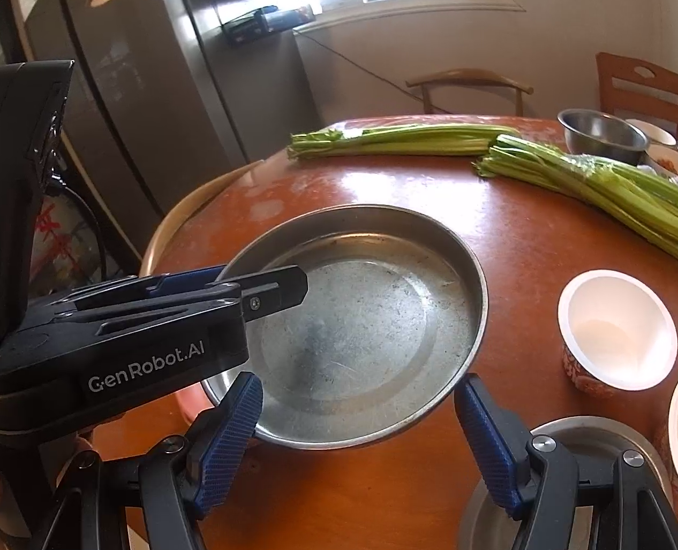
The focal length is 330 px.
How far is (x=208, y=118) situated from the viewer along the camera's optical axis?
79.8 cm

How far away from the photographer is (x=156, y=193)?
1106 millimetres

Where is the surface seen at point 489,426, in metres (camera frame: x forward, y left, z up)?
(0.077, -0.041, -0.042)

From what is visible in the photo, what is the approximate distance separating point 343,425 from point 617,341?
0.25 m

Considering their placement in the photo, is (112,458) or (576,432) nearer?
(576,432)

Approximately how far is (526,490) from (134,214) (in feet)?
5.19

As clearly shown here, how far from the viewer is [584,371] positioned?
0.18 meters

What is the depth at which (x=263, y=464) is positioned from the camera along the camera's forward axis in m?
0.23

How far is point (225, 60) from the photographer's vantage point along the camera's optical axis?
797 mm

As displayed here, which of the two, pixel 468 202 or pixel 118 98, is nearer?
pixel 468 202

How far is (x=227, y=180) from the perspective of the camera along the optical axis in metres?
0.77

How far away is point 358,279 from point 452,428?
0.463 feet

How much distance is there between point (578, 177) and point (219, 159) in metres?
0.90

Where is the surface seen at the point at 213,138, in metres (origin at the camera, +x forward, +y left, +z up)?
(0.846, 0.364, 0.392)

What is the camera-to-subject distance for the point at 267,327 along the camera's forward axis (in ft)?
0.52

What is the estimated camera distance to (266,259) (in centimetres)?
18.7

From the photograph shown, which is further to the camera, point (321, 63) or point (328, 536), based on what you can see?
point (321, 63)
